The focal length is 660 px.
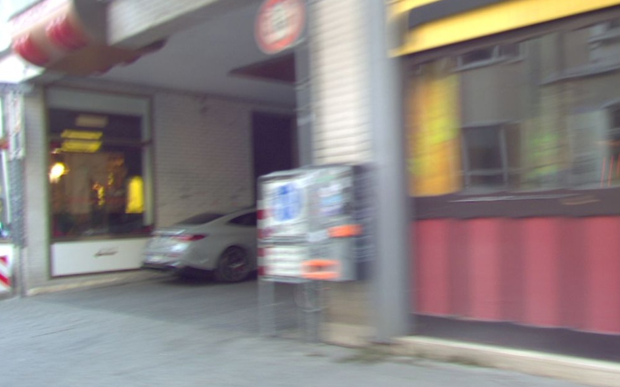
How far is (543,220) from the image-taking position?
4.81 meters

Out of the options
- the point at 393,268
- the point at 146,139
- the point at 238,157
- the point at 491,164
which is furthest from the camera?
the point at 238,157

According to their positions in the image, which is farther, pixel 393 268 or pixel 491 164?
pixel 491 164

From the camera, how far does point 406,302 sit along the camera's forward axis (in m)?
5.85

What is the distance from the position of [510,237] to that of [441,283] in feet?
2.63

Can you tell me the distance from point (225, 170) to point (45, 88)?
3.92 metres

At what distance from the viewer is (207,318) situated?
8.62m

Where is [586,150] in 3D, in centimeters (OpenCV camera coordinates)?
(227, -35, 511)

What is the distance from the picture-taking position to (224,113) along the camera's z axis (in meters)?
15.5

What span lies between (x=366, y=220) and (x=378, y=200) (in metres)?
0.23

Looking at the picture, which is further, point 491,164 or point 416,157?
point 491,164

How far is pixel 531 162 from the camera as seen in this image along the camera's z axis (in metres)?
6.07

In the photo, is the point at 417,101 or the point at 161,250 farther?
the point at 161,250

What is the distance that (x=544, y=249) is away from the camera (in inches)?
189

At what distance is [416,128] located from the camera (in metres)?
5.83

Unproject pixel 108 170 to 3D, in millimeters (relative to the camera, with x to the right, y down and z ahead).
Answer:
(-4656, -501, 16681)

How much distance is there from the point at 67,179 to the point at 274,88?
5196 mm

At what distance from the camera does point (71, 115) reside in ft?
45.3

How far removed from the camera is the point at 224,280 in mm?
12421

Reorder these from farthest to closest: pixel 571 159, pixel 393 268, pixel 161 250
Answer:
pixel 161 250, pixel 393 268, pixel 571 159

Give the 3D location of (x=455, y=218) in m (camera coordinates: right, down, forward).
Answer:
(1.24, 0.20, 5.45)

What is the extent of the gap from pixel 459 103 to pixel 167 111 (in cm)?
1016

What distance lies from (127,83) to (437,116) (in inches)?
385
